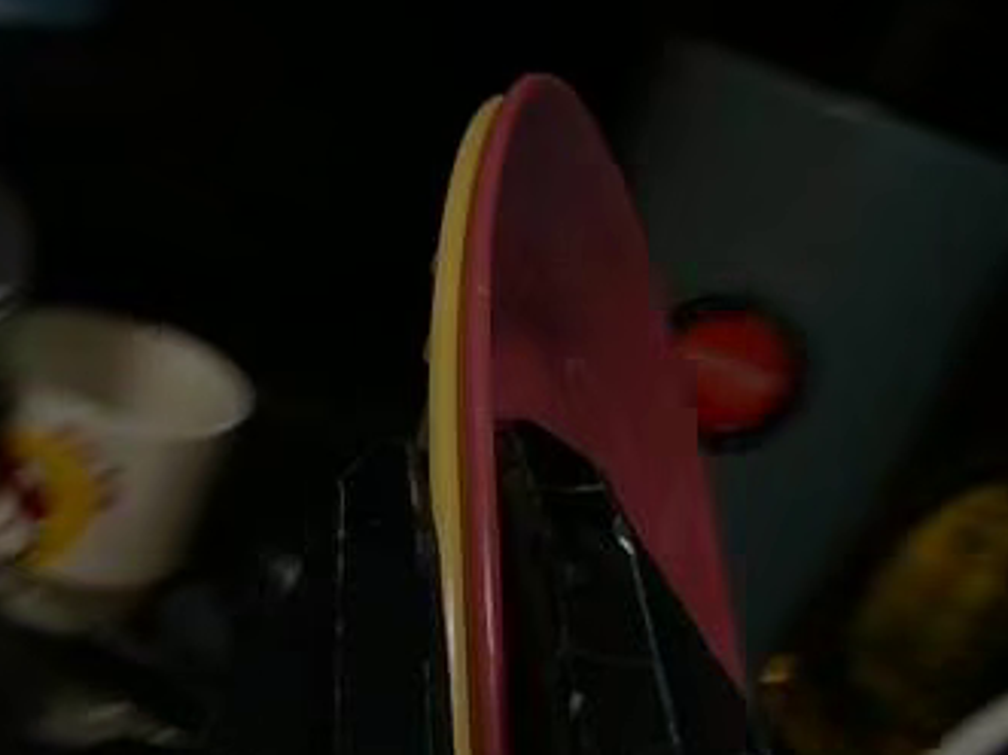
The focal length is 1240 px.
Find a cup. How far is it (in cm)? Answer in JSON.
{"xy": [108, 424], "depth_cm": 35.5}
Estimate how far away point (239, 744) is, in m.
0.071
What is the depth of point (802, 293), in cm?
34.3
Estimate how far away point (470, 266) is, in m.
0.106
